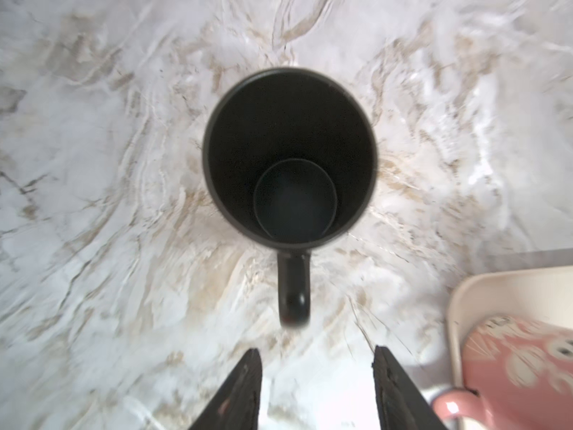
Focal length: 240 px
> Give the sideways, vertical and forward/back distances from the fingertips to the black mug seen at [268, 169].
The arm brings its fingertips to the black mug seen at [268, 169] by translating the gripper 40 mm left, 38 mm up and 135 mm forward.
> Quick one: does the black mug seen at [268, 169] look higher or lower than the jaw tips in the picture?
In the picture, the black mug seen at [268, 169] appears higher than the jaw tips.
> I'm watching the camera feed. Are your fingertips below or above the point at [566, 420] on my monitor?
The fingertips appear above the point at [566, 420] in the image.
